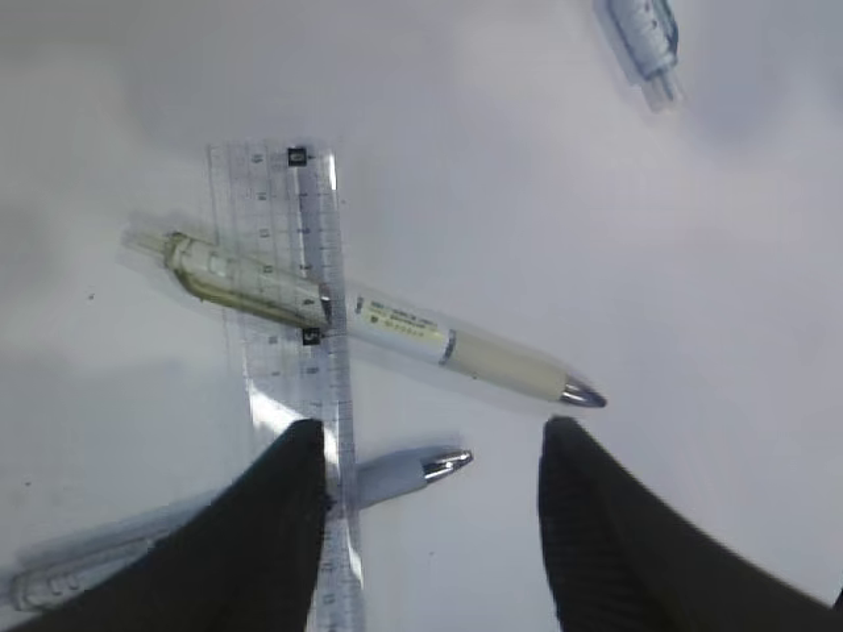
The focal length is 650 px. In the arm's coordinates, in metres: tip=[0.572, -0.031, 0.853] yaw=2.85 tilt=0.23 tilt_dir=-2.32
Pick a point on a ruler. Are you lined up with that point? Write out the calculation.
Ruler: at (273, 190)
Where the gripper would land: (404, 358)
Offset right in the image ≈ -0.038 m
Offset up in the image ≈ 0.050 m
Image right, in the arm's axes = (cos(yaw), sin(yaw)) = (cos(2.85), sin(2.85)) = (-0.958, 0.287)
Image up, in the arm's axes = (-sin(yaw), cos(yaw)) = (-0.287, -0.958)
Move = offset right × image right + offset up × image up = -0.038 × (-0.958, 0.287) + 0.050 × (-0.287, -0.958) = (0.022, -0.059) m
New position = tip + move = (0.572, -0.031) + (0.022, -0.059) = (0.594, -0.090) m
Distance to move = √(0.022² + (-0.059)²) = 0.063 m
Lined up (within 0.02 m)? 0.063 ≥ 0.02, so no
